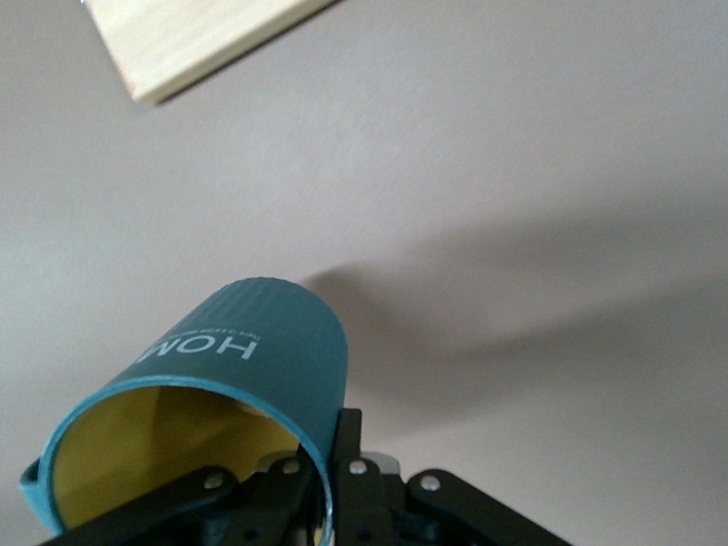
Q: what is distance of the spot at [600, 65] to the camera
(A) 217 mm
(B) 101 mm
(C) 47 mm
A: A
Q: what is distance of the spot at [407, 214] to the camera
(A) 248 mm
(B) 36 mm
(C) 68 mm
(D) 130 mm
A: A
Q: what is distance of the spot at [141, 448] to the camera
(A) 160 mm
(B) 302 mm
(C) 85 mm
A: A
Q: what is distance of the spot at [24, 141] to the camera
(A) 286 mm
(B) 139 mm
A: A
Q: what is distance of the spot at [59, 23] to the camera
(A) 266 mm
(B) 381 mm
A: A
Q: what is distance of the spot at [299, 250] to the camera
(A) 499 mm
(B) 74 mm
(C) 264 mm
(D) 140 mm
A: C
